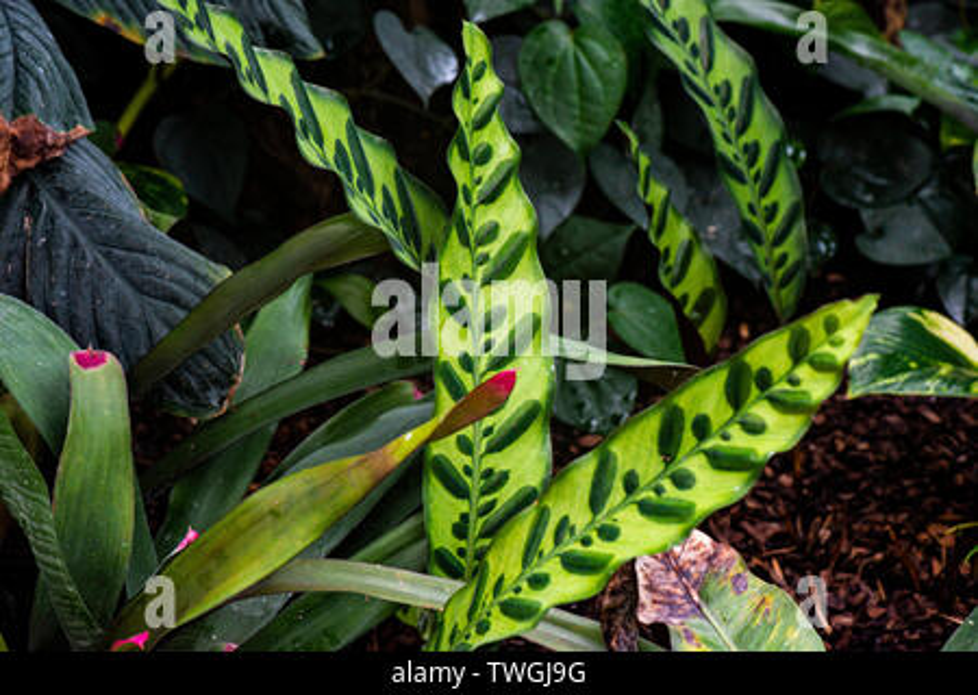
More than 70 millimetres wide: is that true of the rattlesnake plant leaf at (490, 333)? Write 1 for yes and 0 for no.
0

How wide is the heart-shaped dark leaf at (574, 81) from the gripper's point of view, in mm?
78 millimetres

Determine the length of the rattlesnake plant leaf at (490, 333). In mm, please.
289 millimetres

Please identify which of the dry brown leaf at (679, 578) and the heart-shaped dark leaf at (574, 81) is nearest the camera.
the dry brown leaf

